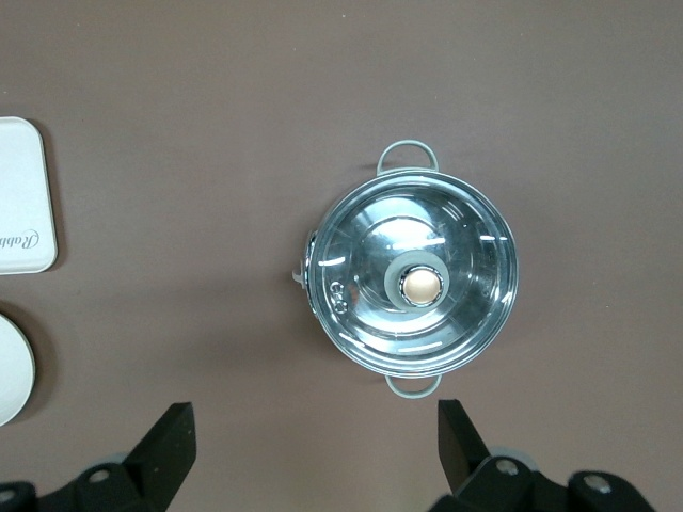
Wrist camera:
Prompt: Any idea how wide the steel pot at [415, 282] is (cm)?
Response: 24.2 cm

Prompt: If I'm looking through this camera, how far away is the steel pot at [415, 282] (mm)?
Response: 422 mm

